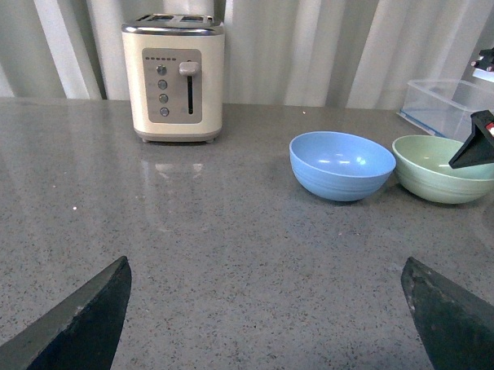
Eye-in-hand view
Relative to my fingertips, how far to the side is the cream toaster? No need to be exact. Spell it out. left ninety-five millimetres
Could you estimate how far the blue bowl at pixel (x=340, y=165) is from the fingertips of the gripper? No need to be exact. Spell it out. four hundred nine millimetres
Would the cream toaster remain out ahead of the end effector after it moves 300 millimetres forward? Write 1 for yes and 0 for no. 1
